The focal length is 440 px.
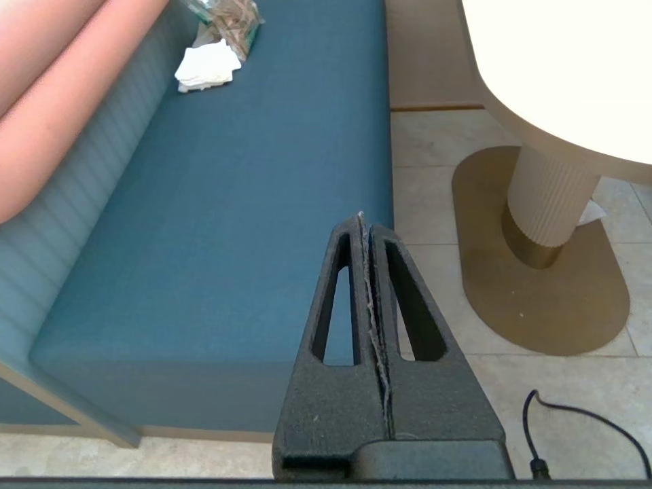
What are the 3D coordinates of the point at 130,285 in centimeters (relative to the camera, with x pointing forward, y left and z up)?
(67.2, 30.2, -6.4)

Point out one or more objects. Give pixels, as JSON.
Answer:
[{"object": "cable", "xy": [588, 414]}]

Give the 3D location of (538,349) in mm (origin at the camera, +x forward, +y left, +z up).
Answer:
(991, -481, -238)

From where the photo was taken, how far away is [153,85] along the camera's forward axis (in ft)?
3.216

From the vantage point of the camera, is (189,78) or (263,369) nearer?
(263,369)

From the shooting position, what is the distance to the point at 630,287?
3.565 ft

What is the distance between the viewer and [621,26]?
45.3cm

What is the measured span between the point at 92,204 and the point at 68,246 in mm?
98

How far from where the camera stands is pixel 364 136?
2.741 ft

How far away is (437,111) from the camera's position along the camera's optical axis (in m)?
1.608

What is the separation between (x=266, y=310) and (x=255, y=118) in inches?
18.50

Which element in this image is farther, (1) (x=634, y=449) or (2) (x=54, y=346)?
(1) (x=634, y=449)

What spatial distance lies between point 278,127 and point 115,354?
520 millimetres

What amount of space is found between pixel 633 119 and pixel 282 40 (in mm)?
935

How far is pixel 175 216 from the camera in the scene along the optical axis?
2.487ft

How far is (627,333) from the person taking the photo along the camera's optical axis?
1.015m

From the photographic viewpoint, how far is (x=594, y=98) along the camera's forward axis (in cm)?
38.6

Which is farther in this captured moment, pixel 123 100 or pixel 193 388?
pixel 123 100
